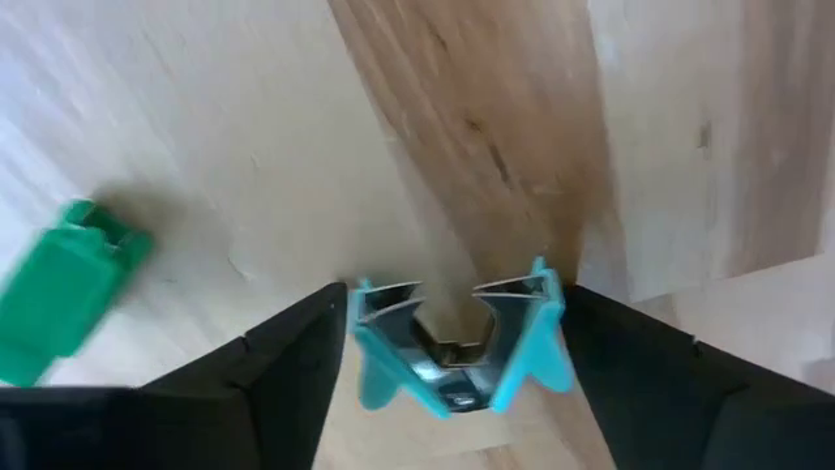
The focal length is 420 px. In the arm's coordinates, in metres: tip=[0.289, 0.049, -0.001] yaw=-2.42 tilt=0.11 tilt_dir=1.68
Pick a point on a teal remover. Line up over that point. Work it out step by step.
Teal remover: at (455, 351)
Going straight down, the gripper lands at: (459, 307)
Gap right in the picture ≈ 0.000 m
Gap up in the picture ≈ -0.006 m
Picture right, in the arm's axes = (cos(yaw), sin(yaw)) = (cos(-2.42), sin(-2.42)) = (-0.751, -0.661)
Picture up, in the arm's axes = (-sin(yaw), cos(yaw)) = (0.661, -0.751)
Move = gap right · picture right + gap up · picture up = 0.000 · (-0.751, -0.661) + (-0.006) · (0.661, -0.751) = (-0.004, 0.005) m
Target = tip + move = (0.289, 0.049) + (-0.004, 0.005) = (0.285, 0.054) m
Length of the move = √((-0.004)² + 0.005²) = 0.006 m
Already lined up (within 0.02 m)? 0.006 < 0.02, so yes
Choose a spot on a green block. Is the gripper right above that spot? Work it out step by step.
Green block: at (59, 290)
Going straight down, the gripper lands at: (459, 307)
Gap right in the picture ≈ -0.085 m
Gap up in the picture ≈ 0.017 m
Picture right, in the arm's axes = (cos(yaw), sin(yaw)) = (cos(-2.42), sin(-2.42)) = (-0.751, -0.661)
Picture up, in the arm's axes = (-sin(yaw), cos(yaw)) = (0.661, -0.751)
Move = gap right · picture right + gap up · picture up = -0.085 · (-0.751, -0.661) + 0.017 · (0.661, -0.751) = (0.075, 0.043) m
Target = tip + move = (0.289, 0.049) + (0.075, 0.043) = (0.364, 0.092) m
Length of the move = √(0.075² + 0.043²) = 0.086 m
Lined up (within 0.02 m)? 0.086 ≥ 0.02, so no
